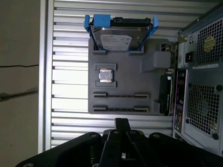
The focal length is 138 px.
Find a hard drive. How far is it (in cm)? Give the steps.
Pixel: (120, 38)
Edges: (87, 31), (151, 35)
Size in the image = √((151 - 87)² + (35 - 31)²) = 64 px
True size ≈ 11.2 cm
Distance from the camera = focal length · true size / size in the image = 138 · 11.2 / 64 = 24.1 cm
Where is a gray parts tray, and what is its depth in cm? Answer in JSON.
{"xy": [133, 76], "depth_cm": 36.8}
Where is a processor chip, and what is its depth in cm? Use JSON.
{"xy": [105, 75], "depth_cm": 35.6}
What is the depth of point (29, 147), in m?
1.228
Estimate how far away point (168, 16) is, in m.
0.370
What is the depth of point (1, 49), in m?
1.182
